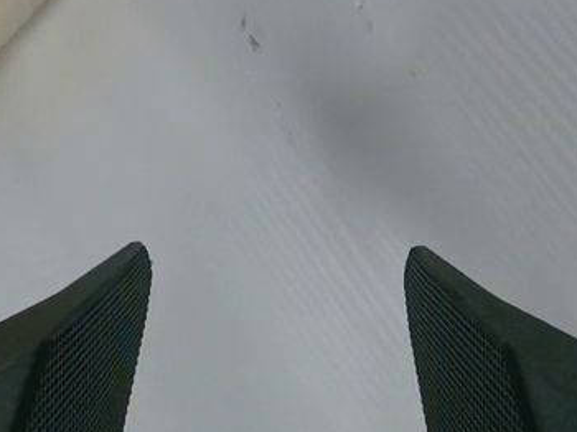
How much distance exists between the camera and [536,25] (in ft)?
0.66

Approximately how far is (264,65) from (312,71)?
0.062 feet

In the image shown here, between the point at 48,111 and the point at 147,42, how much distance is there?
0.201ft

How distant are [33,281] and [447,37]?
225 millimetres

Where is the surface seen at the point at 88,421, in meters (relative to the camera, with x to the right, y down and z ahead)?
(-0.031, 0.032, 0.102)

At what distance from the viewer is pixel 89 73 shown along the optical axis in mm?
266

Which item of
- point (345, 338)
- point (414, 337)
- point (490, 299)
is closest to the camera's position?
point (490, 299)

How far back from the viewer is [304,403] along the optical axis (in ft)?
0.92

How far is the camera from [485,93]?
0.21m

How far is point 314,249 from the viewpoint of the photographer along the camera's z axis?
255 mm

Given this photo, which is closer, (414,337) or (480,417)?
(480,417)

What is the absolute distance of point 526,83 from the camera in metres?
0.21

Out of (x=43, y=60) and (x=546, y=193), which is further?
(x=43, y=60)

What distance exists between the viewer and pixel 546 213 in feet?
0.72

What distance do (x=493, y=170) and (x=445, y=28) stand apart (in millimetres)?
51

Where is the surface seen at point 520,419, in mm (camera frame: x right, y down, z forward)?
(28, 24, 78)

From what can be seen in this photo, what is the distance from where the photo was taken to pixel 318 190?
24.6 cm

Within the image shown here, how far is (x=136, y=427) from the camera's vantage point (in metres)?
0.32

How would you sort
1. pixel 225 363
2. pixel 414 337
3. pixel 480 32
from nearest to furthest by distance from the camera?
1. pixel 414 337
2. pixel 480 32
3. pixel 225 363

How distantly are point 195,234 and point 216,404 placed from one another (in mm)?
81

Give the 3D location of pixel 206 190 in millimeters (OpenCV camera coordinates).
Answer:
(-33, -11, 264)

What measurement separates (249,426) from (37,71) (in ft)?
0.60

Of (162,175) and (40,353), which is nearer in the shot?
(40,353)
